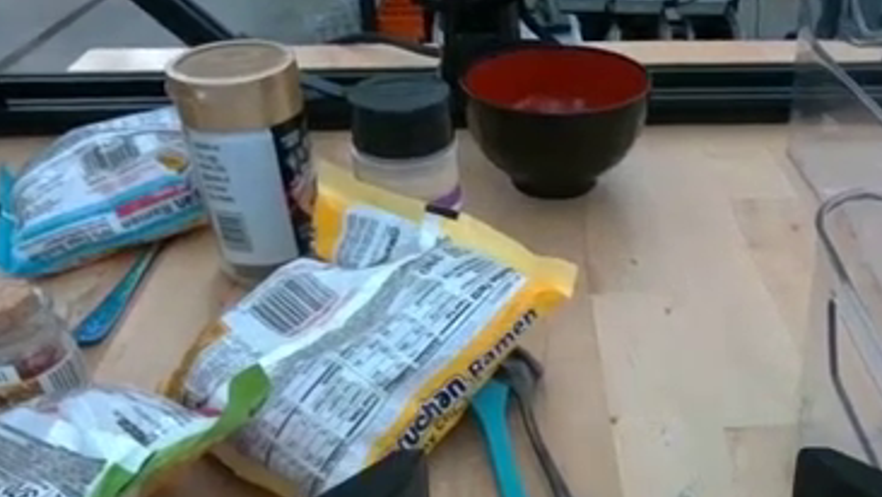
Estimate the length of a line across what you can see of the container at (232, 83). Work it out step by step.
Physical size ≈ 5.5 cm
Opposite edges: (195, 174), (308, 141)
Size in pixels = sqrt((308 - 195)^2 + (174 - 141)^2) = 118 px
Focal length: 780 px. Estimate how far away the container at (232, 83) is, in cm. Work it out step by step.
Distance = focal length * physical size / size in pixels = 780 * 5.5 / 118 = 36.4 cm
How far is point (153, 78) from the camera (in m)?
0.586
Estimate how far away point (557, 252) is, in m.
0.439
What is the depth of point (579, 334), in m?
0.380
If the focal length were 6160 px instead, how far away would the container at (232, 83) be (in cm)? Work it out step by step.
Distance = focal length * physical size / size in pixels = 6160 * 5.5 / 118 = 287.1 cm
